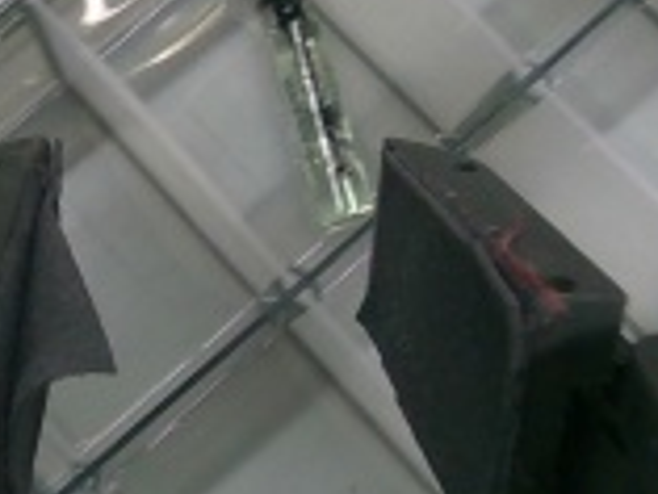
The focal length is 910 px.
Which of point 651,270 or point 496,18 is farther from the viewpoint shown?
point 496,18

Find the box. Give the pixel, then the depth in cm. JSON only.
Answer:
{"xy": [140, 119], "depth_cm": 16.6}

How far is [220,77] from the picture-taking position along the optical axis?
18.1 centimetres

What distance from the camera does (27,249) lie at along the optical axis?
0.086m

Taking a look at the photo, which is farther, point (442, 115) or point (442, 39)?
point (442, 115)

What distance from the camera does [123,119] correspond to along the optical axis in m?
0.170

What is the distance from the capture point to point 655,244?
0.515ft

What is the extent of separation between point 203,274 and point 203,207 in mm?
16

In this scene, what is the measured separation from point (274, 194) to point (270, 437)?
0.150ft

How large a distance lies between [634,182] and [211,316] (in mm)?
76

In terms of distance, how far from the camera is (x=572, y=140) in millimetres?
150

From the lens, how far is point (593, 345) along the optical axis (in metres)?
0.074

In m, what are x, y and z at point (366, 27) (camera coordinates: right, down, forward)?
(0.007, -0.042, 0.176)

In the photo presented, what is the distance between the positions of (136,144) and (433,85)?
0.056 metres

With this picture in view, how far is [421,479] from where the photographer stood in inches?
6.94

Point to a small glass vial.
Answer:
(312, 98)

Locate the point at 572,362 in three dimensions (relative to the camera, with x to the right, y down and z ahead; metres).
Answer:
(0.017, 0.008, 0.074)

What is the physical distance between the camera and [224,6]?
183mm
